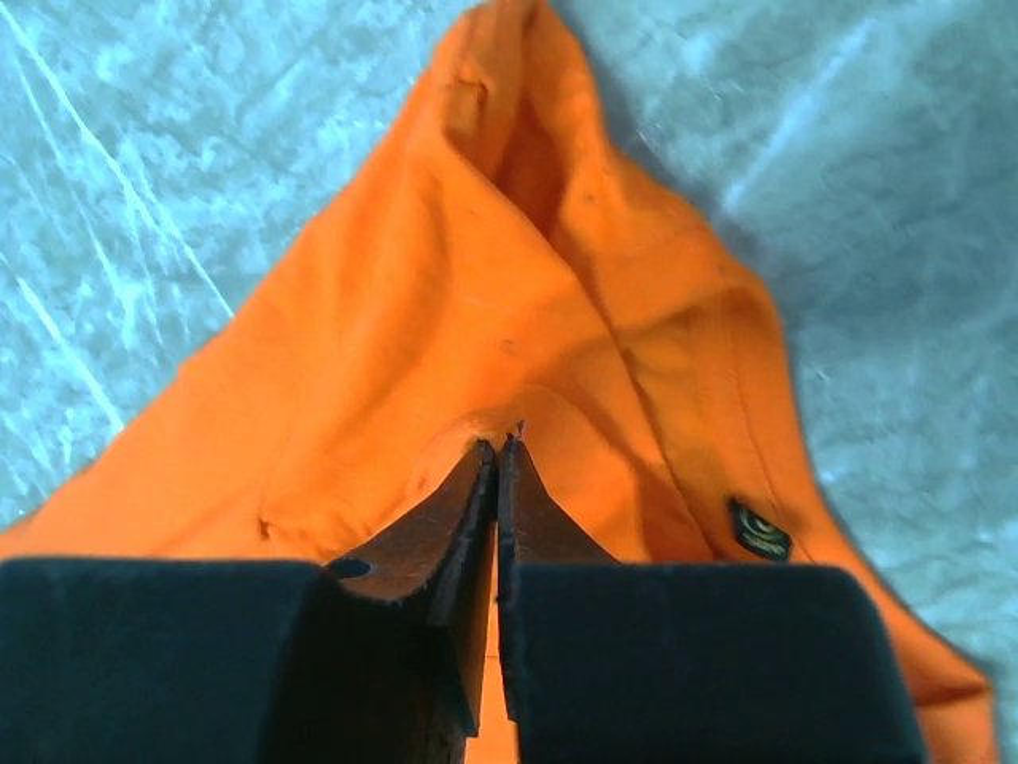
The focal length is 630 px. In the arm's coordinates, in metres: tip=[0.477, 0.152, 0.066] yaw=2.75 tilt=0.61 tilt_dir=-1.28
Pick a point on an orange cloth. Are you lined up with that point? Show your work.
Orange cloth: at (500, 277)
Where the gripper would land if it went straight down: (560, 391)
Error right in the image ≈ -0.015 m
Error up in the image ≈ 0.035 m
Image right, in the arm's axes = (cos(yaw), sin(yaw)) = (cos(2.75), sin(2.75)) = (-0.924, 0.382)
Image up, in the arm's axes = (-sin(yaw), cos(yaw)) = (-0.382, -0.924)
Move = error right × image right + error up × image up = -0.015 × (-0.924, 0.382) + 0.035 × (-0.382, -0.924) = (0.000, -0.038) m
New position = tip + move = (0.477, 0.152) + (0.000, -0.038) = (0.477, 0.114) m
Length of the move = √(0.000² + (-0.038)²) = 0.038 m
Lined up (within 0.02 m)? 0.038 ≥ 0.02, so no
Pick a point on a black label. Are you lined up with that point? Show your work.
Black label: at (765, 540)
Where the gripper would land if it went straight down: (560, 391)
Error right in the image ≈ 0.062 m
Error up in the image ≈ -0.035 m
Image right, in the arm's axes = (cos(yaw), sin(yaw)) = (cos(2.75), sin(2.75)) = (-0.924, 0.382)
Image up, in the arm's axes = (-sin(yaw), cos(yaw)) = (-0.382, -0.924)
Move = error right × image right + error up × image up = 0.062 × (-0.924, 0.382) + (-0.035) × (-0.382, -0.924) = (-0.044, 0.056) m
New position = tip + move = (0.477, 0.152) + (-0.044, 0.056) = (0.433, 0.208) m
Length of the move = √((-0.044)² + 0.056²) = 0.071 m
Lined up (within 0.02 m)? 0.071 ≥ 0.02, so no
